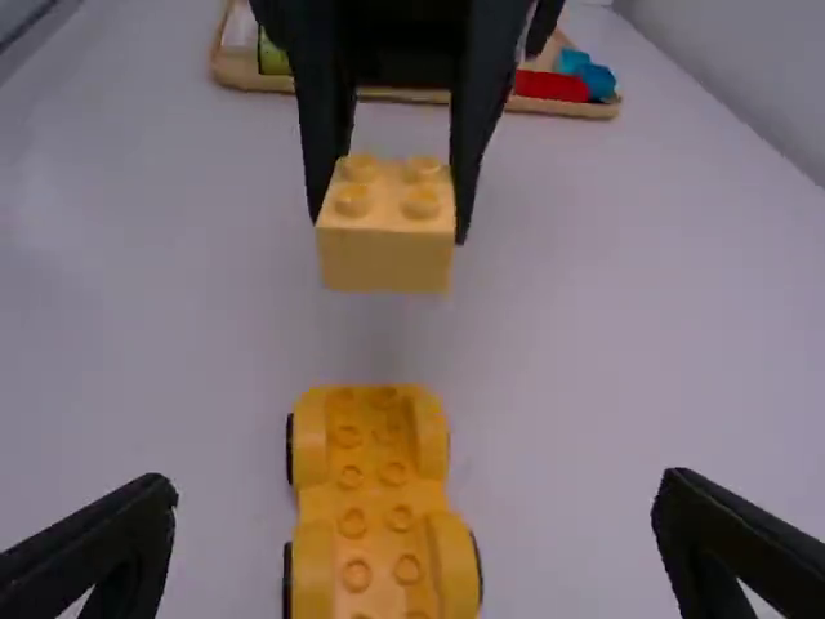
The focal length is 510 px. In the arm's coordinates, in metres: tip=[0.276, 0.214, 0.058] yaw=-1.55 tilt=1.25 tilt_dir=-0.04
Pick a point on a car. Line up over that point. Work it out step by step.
Car: pixel (375, 517)
Going straight down, the gripper lands at: (377, 614)
Offset right in the image ≈ -0.002 m
Offset up in the image ≈ 0.029 m
Image right, in the arm's axes = (cos(yaw), sin(yaw)) = (cos(-1.55), sin(-1.55)) = (0.021, -1.000)
Image up, in the arm's axes = (-sin(yaw), cos(yaw)) = (1.000, 0.021)
Move = offset right × image right + offset up × image up = -0.002 × (0.021, -1.000) + 0.029 × (1.000, 0.021) = (0.029, 0.003) m
New position = tip + move = (0.276, 0.214) + (0.029, 0.003) = (0.305, 0.217) m
Length of the move = √(0.029² + 0.003²) = 0.029 m
Already lined up (within 0.02 m)? 0.029 ≥ 0.02, so no
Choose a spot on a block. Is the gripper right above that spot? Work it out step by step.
Block: pixel (388, 255)
Going straight down, the gripper lands at: (377, 614)
Offset right in the image ≈ -0.010 m (as if seen from straight overhead; perspective puts the point's pixel right of the landing spot)
Offset up in the image ≈ 0.049 m
Image right, in the arm's axes = (cos(yaw), sin(yaw)) = (cos(-1.55), sin(-1.55)) = (0.021, -1.000)
Image up, in the arm's axes = (-sin(yaw), cos(yaw)) = (1.000, 0.021)
Move = offset right × image right + offset up × image up = -0.010 × (0.021, -1.000) + 0.049 × (1.000, 0.021) = (0.049, 0.011) m
New position = tip + move = (0.276, 0.214) + (0.049, 0.011) = (0.325, 0.225) m
Length of the move = √(0.049² + 0.011²) = 0.050 m
Lined up (within 0.02 m)? 0.050 ≥ 0.02, so no
